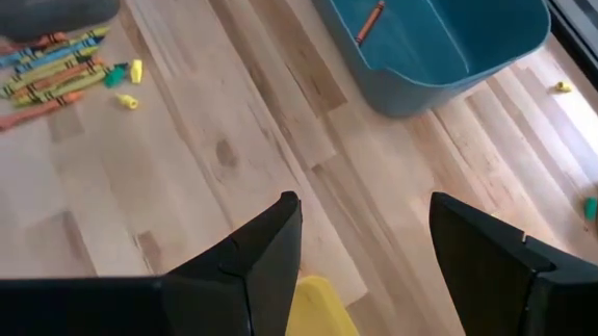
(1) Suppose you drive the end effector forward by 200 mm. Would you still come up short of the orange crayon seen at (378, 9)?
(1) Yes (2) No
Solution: (1)
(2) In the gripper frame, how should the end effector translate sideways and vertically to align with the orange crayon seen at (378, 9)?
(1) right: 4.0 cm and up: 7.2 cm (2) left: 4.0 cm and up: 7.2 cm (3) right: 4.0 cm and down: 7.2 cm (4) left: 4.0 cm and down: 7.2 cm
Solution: (1)
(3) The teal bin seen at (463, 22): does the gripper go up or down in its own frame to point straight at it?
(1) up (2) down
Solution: (1)
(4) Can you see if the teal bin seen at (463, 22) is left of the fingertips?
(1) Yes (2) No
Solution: (2)
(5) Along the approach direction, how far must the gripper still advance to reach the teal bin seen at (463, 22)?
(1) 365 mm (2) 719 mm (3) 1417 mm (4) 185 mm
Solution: (1)
